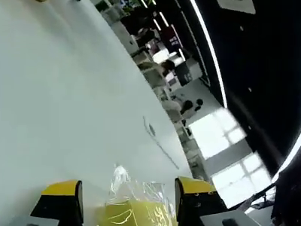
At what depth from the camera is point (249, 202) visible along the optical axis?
0.812 meters

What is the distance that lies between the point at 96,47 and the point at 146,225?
1.181 feet

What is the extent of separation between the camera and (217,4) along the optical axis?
2450mm

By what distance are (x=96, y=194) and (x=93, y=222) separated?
29 millimetres

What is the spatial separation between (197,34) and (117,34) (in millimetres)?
3568

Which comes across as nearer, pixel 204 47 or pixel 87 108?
pixel 87 108

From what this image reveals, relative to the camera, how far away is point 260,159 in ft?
13.568

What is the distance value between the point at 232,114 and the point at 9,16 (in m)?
6.355

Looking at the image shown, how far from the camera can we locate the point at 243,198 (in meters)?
3.702

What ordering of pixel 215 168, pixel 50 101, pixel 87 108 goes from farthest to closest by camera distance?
pixel 215 168
pixel 87 108
pixel 50 101

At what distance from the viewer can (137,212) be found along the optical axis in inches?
4.41

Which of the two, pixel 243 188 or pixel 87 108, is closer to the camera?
pixel 87 108

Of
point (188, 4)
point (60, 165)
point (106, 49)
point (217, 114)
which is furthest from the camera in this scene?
point (217, 114)

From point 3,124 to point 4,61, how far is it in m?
0.057

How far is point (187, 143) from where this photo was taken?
4.993 metres

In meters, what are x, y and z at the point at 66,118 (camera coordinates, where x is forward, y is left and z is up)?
(0.140, 0.081, -0.005)

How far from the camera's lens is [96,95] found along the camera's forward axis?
0.228 m

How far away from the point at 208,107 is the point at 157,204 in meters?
6.460

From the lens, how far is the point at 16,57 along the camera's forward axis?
99 millimetres

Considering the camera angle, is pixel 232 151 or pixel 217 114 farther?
pixel 217 114

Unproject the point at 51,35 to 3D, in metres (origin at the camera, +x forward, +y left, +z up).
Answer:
(0.172, 0.135, 0.108)

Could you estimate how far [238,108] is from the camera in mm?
4818

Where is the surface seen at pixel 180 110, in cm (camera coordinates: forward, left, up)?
(309.1, -58.3, 4.9)
